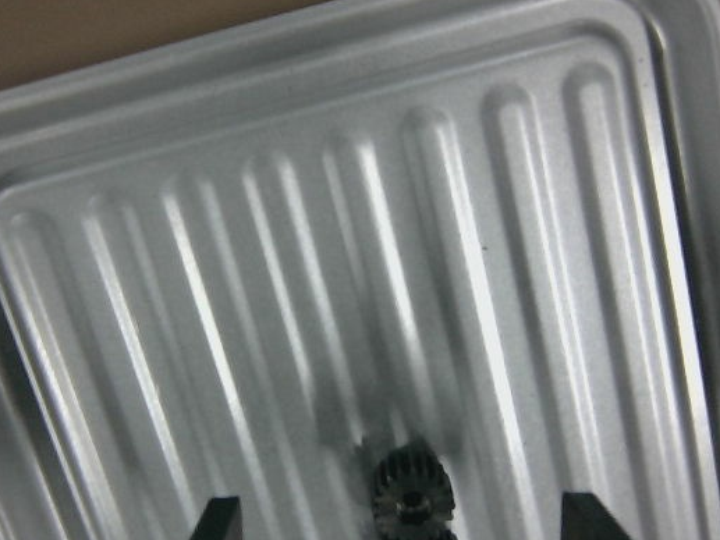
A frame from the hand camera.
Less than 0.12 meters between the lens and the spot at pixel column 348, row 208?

No

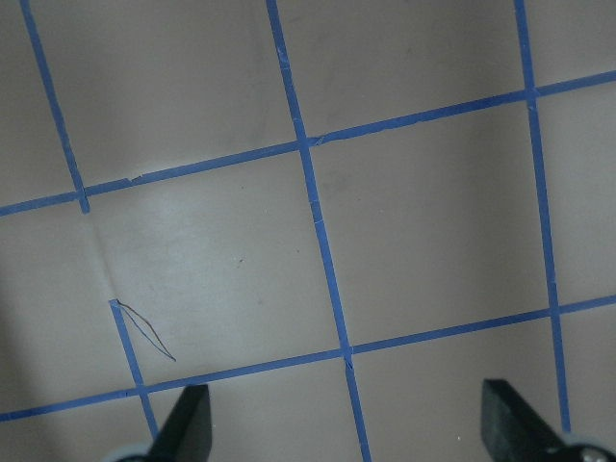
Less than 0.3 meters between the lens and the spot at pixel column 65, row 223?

No

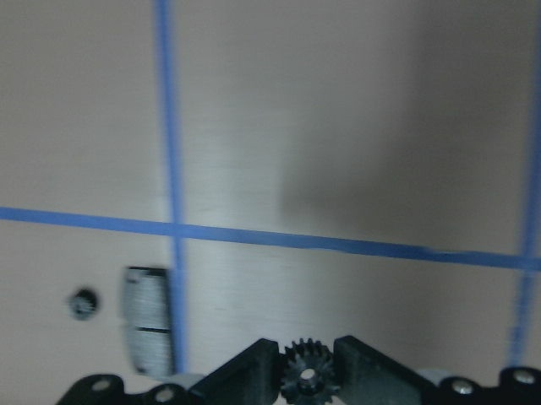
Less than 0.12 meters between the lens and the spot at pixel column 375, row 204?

No

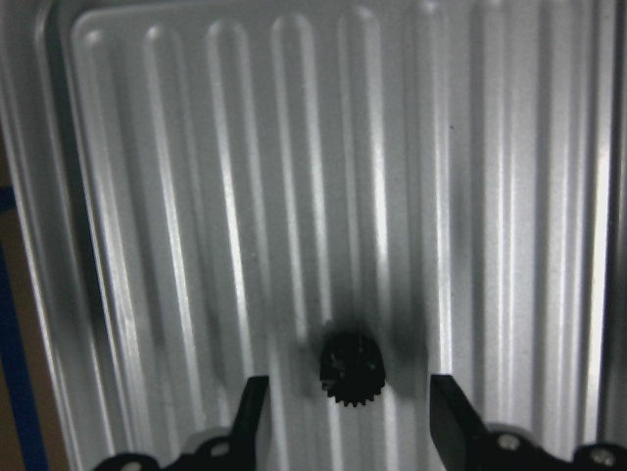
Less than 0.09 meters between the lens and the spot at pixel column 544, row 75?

No

